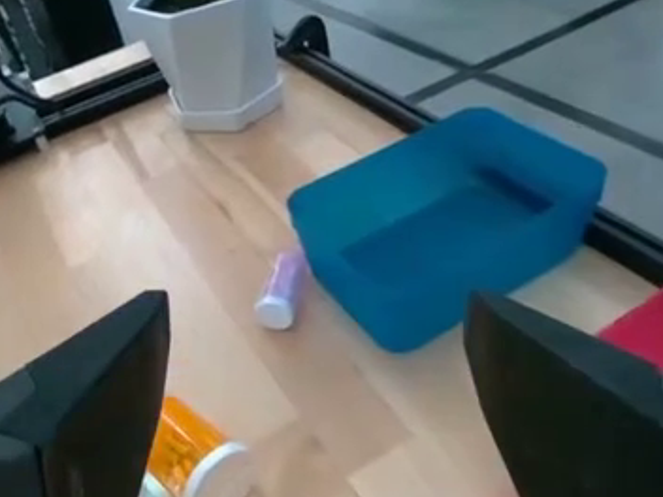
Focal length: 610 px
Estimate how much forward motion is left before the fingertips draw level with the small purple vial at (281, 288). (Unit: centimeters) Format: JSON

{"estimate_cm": 29.5}

